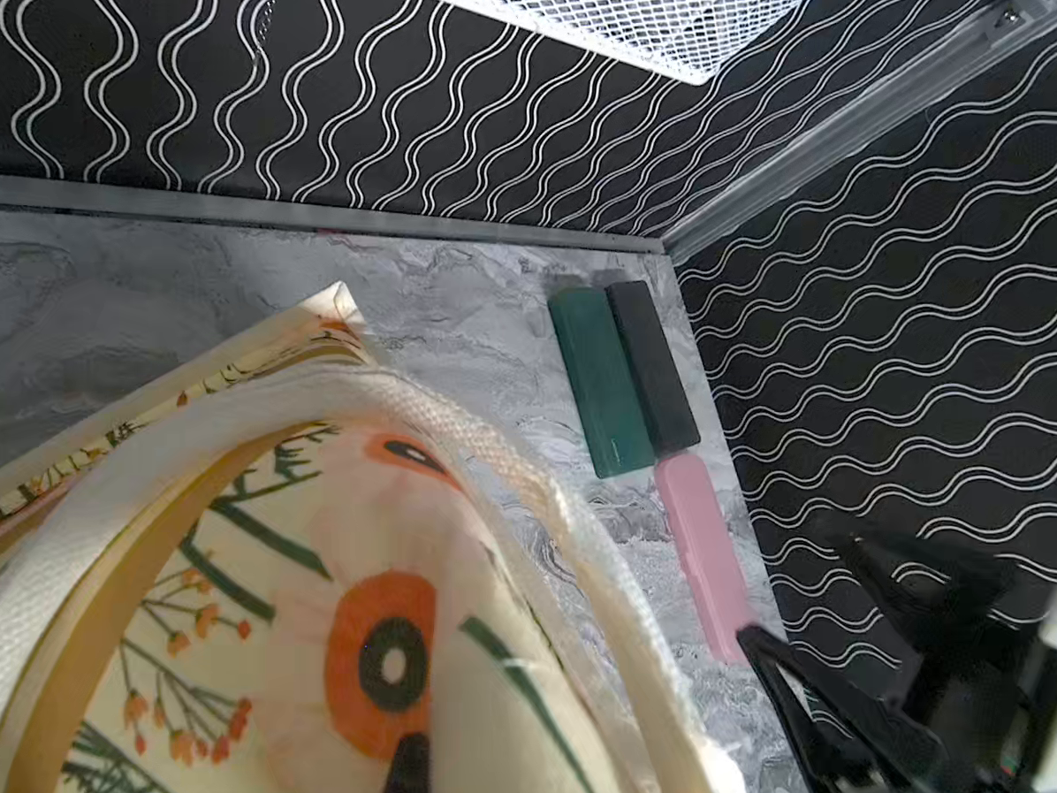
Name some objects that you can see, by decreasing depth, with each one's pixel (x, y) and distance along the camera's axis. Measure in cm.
- pink box: [709, 562]; 67.1 cm
- green box: [604, 390]; 65.0 cm

